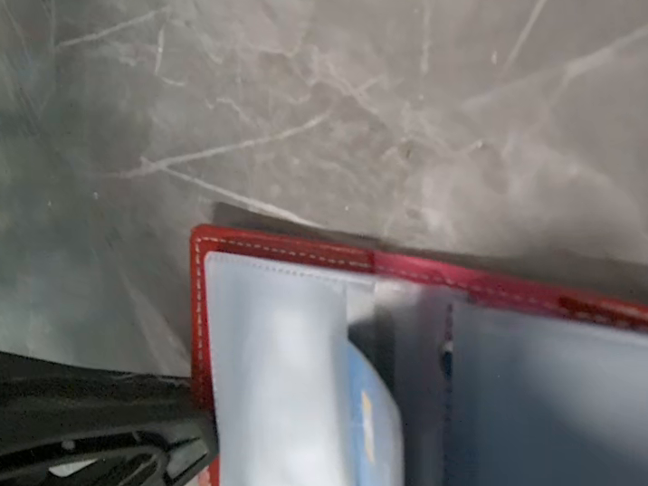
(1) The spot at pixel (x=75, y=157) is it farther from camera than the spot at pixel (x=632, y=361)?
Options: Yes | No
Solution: Yes
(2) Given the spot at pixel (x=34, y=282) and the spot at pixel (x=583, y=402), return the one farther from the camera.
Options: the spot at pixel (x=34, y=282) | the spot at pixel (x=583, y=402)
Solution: the spot at pixel (x=34, y=282)
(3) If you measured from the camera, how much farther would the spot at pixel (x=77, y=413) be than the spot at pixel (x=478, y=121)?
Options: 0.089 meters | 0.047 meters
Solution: 0.047 meters
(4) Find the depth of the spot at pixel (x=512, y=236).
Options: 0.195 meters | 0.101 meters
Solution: 0.101 meters
